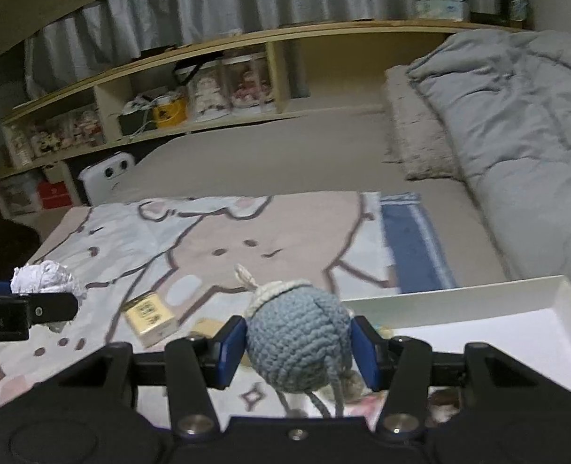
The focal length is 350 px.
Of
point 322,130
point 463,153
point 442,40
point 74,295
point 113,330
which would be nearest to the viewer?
point 74,295

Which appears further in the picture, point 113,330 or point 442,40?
point 442,40

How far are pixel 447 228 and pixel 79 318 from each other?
0.609 meters

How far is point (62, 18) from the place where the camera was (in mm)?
1216

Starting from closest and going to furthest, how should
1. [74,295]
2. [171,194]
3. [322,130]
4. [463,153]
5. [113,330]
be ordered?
[74,295] → [113,330] → [463,153] → [171,194] → [322,130]

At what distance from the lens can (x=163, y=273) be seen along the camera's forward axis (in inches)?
20.56

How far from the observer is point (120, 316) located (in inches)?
17.68

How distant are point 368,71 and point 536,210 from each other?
1.005m

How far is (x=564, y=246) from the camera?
0.324 meters

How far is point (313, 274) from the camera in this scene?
0.474 meters

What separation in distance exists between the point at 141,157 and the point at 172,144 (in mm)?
238

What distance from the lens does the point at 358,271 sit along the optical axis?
17.97 inches

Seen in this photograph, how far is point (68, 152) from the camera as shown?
1325 millimetres

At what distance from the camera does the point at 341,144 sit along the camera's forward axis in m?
0.898

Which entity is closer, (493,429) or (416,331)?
(493,429)

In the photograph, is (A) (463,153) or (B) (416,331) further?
(A) (463,153)

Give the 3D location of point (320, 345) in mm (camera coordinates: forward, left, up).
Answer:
(116, -12, -39)

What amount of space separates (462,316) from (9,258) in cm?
137.3

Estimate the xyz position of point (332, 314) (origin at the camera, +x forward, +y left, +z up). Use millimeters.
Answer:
(123, -17, -30)

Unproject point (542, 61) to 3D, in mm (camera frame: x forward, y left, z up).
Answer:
(568, -583, 396)

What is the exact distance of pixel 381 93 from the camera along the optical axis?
3.955 ft

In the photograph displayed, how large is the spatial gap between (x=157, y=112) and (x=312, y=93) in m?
0.608

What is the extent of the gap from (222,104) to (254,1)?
0.457 m
